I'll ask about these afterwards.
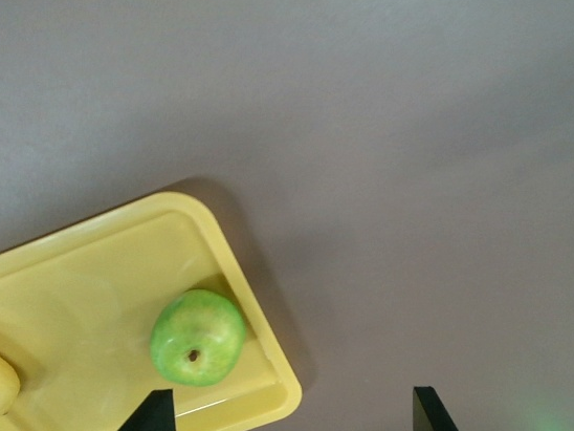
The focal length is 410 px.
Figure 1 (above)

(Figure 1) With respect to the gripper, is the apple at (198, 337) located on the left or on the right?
Pretty sure it's left.
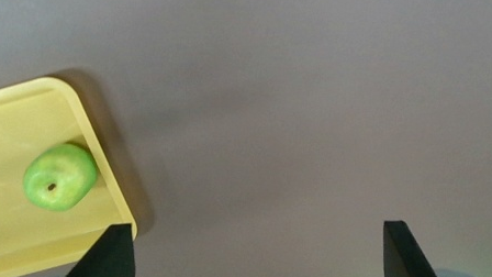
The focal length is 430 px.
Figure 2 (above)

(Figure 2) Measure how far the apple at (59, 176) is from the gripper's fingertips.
My estimate: 0.443 m.
